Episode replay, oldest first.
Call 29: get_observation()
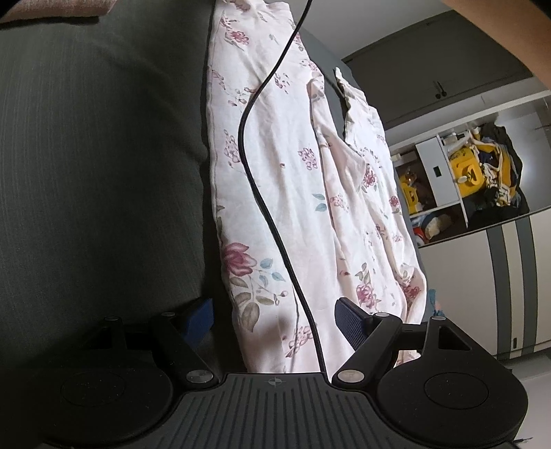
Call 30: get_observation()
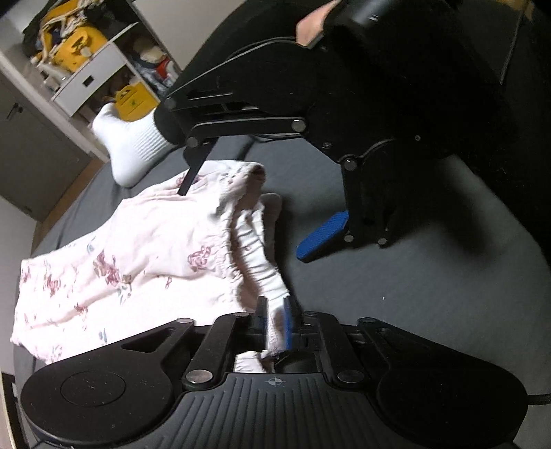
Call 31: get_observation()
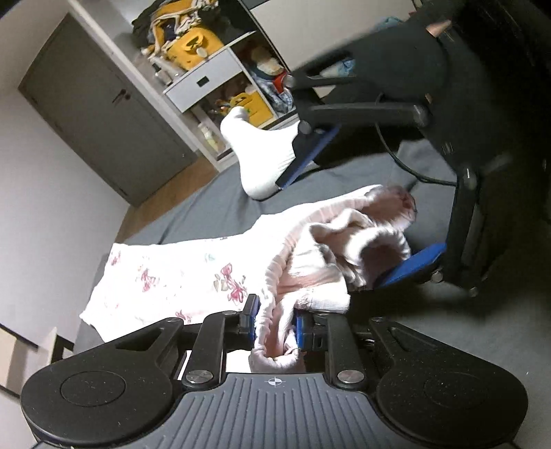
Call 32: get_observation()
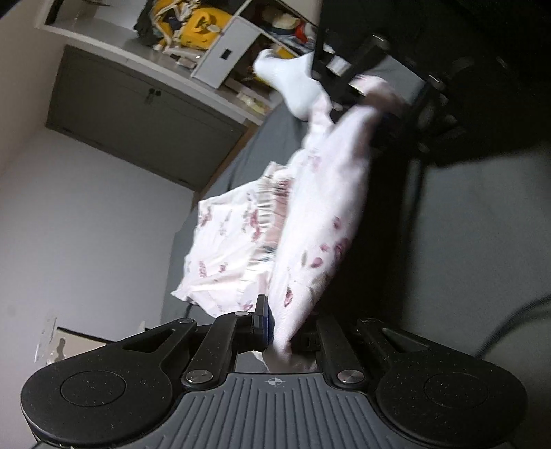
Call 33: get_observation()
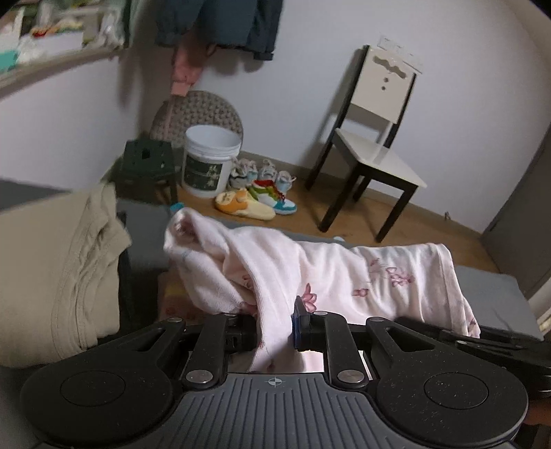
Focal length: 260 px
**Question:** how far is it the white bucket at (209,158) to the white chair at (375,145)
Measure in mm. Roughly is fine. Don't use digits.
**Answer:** eight hundred eighty-three millimetres

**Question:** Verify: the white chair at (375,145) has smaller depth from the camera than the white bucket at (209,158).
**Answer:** nope

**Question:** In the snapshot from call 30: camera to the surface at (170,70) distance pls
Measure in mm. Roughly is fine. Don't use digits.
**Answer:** one thousand four hundred sixty-two millimetres

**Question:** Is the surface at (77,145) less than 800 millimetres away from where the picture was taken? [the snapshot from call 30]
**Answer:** nope

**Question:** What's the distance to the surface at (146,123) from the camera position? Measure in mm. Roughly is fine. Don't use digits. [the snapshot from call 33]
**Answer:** one thousand two hundred three millimetres

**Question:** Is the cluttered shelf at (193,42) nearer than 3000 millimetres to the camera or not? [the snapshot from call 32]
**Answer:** yep

